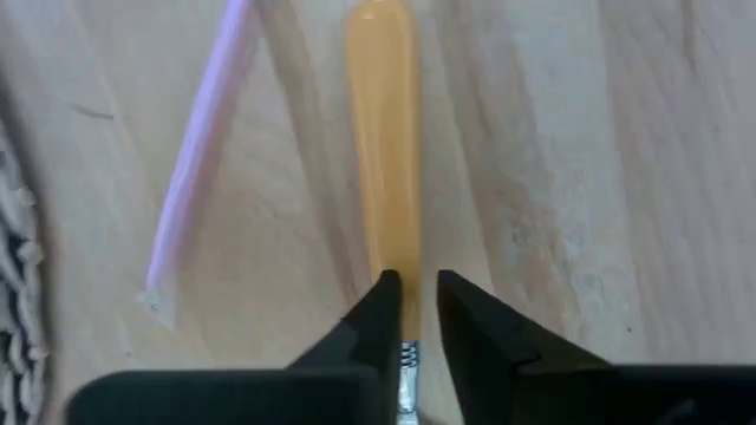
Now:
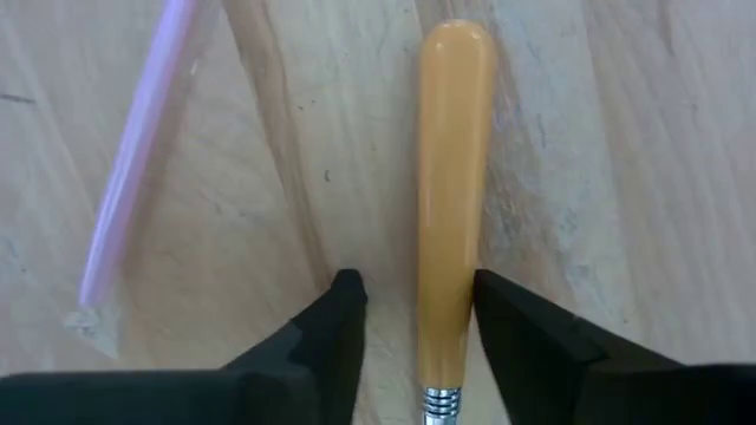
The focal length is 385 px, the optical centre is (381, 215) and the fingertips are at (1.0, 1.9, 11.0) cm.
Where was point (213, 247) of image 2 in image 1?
[252, 242]
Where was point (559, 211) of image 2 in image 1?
[568, 224]
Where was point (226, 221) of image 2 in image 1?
[263, 220]
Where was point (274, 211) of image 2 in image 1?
[303, 213]
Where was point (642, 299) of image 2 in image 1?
[648, 310]
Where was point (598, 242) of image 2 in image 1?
[603, 254]
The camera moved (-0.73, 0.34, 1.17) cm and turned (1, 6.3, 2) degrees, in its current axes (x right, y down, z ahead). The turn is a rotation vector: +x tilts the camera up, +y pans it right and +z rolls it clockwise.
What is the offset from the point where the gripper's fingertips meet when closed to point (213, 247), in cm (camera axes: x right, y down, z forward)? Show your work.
In image 1: (252, 242)
Lens distortion: small
Corrected for the turn = (252, 242) rotated by (-1, -6.3, -2) degrees = (204, 256)
Disparity in x = 204 - 213 = -9 px, too small to triangulate
Depth ≈ 9.0 cm
Right of the camera = (x - centre x) * depth / focal length = (213 - 381) * 9.0 / 385 = -3.9 cm
Down from the camera = (y - centre y) * depth / focal length = (247 - 215) * 9.0 / 385 = 0.7 cm
From the fingertips = (right, down, depth) - fingertips = (-3.9, 0.7, 9.0) - (1.0, 1.9, 11.0) = (-4.9, -1.2, -2.0) cm
Would closing now pinch that exact spot? maybe
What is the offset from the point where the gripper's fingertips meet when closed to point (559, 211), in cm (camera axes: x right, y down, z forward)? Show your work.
In image 1: (568, 224)
Lens distortion: small
Corrected for the turn = (568, 224) rotated by (-1, -6.3, -2) degrees = (519, 225)
Disparity in x = 519 - 559 = -40 px
Pixels from centre = 519 - 381 = 138 px
Depth = (focal length * move right - pixels from centre * move ahead) / disparity = (385 * (-0.73) - 138 * 1.17) / (-40) = (-281.05 - 161.46) / (-40) = -442.51 / (-40) = 11.1 cm
Right of the camera = (x - centre x) * depth / focal length = (559 - 381) * 11.1 / 385 = 5.1 cm
Down from the camera = (y - centre y) * depth / focal length = (211 - 215) * 11.1 / 385 = -0.1 cm
From the fingertips = (right, down, depth) - fingertips = (5.1, -0.1, 11.1) - (1.0, 1.9, 11.0) = (4.1, -2.0, 0.1) cm
Would closing now pinch that exact spot? no
